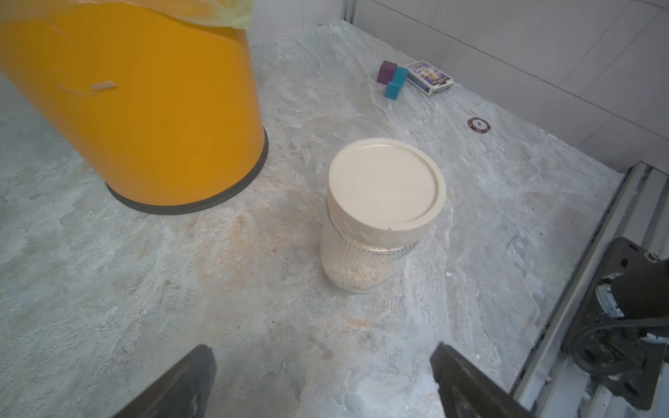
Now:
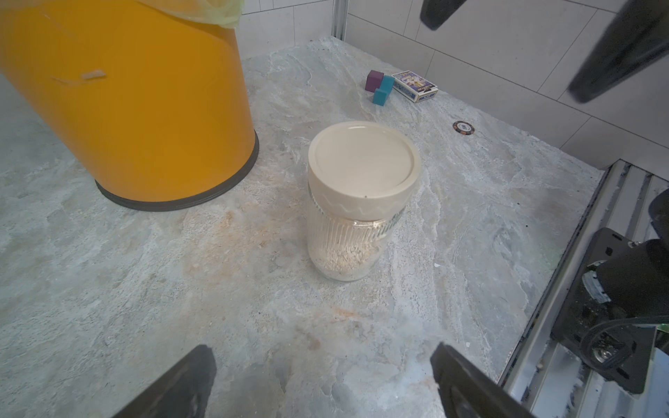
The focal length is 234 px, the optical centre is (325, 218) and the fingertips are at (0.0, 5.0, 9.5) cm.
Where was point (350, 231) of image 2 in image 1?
[368, 254]
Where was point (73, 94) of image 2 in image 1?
[86, 105]
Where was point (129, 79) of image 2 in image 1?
[142, 89]
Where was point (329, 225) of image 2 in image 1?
[346, 245]
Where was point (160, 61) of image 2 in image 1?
[173, 69]
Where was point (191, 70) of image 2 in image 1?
[204, 76]
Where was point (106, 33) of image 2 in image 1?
[118, 44]
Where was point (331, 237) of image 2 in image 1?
[347, 255]
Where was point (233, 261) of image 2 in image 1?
[245, 268]
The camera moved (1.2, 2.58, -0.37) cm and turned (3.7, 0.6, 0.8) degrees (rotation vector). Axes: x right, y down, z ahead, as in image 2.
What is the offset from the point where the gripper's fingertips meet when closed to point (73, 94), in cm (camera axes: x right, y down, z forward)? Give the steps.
In image 1: (86, 105)
Lens distortion: small
Corrected for the turn = (86, 105) rotated by (-3.7, -0.6, -0.8) degrees = (86, 125)
Parallax in y = 125 − 94 = 31 px
Pixels from centre = 125 − 218 = -93 px
Depth = (focal length × move down − pixels from centre × move ahead) ÷ parallax = (234 × 2.58 − (-93) × (-0.37)) ÷ 31 = (603.72 − 34.41) ÷ 31 = 569.31 ÷ 31 = 18.4 cm
Right of the camera ≈ -19.8 cm
Down from the camera ≈ -9.2 cm
Offset = (right, down, depth) − fingertips = (-19.8, -9.2, 18.4) − (0.0, 5.0, 9.5) = (-19.8, -14.2, 8.9) cm
Between the fingers? no
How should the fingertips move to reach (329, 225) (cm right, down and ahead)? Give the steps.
In image 1: (346, 245)
Lens distortion: small
Corrected for the turn = (346, 245) rotated by (-3.7, -0.6, -0.8) degrees = (344, 260)
Parallax in y = 260 − 225 = 35 px
Pixels from centre = 260 − 218 = 42 px
Depth = (focal length × move down − pixels from centre × move ahead) ÷ parallax = (234 × 2.58 − 42 × (-0.37)) ÷ 35 = (603.72 − (-15.54)) ÷ 35 = 619.26 ÷ 35 = 17.7 cm
Right of the camera = (x − centre x) × depth ÷ focal length = (329 − 325) × 17.7 ÷ 234 = 0.3 cm
Down from the camera = (y − centre y) × depth ÷ focal length = (225 − 218) × 17.7 ÷ 234 = 0.5 cm
Offset = (right, down, depth) − fingertips = (0.3, 0.5, 17.7) − (0.0, 5.0, 9.5) = (0.3, -4.5, 8.2) cm
Between the fingers? no
